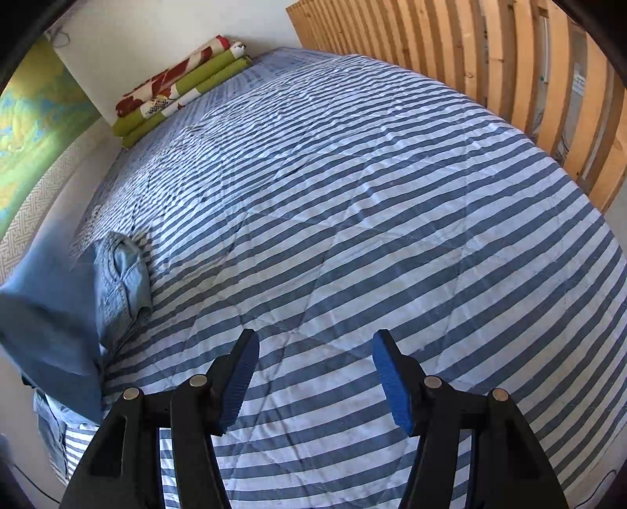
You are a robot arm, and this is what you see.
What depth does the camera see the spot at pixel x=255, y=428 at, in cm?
15 cm
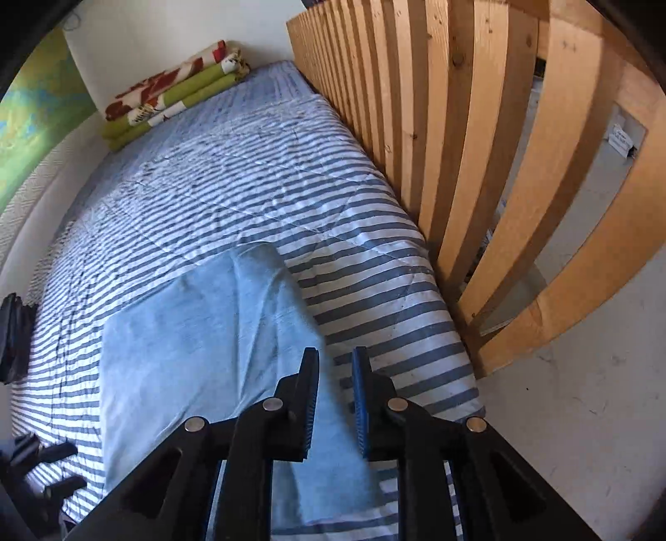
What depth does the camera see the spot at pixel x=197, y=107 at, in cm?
86 cm
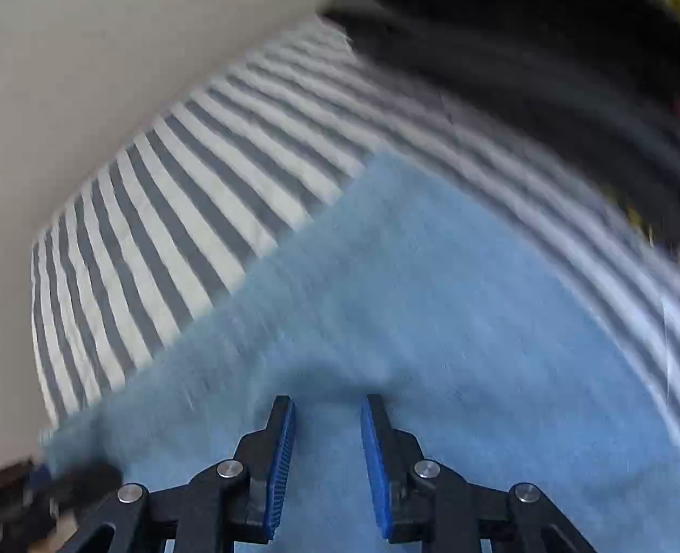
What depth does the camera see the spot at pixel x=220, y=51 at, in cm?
26 cm
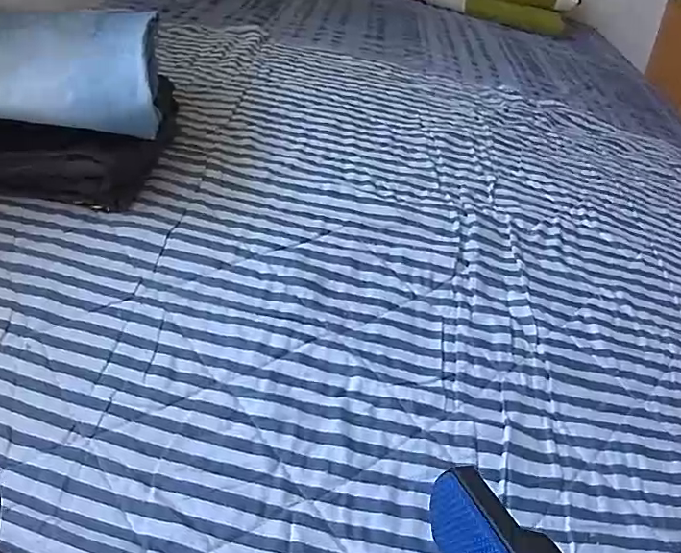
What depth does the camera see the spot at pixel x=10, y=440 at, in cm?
38 cm
